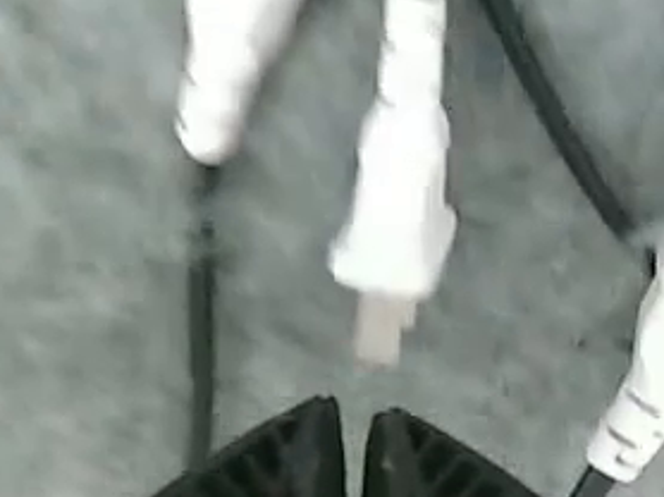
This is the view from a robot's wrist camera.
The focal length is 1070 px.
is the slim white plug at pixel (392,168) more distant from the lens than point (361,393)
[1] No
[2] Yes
1
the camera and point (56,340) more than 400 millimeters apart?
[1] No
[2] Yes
1
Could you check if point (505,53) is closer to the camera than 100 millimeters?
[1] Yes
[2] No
2
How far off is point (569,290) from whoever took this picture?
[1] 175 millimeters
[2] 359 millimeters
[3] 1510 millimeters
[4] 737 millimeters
1
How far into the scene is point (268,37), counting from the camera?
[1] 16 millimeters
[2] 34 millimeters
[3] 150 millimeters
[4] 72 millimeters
3
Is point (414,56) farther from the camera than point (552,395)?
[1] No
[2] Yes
1
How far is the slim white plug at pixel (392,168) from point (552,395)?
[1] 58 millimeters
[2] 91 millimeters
1
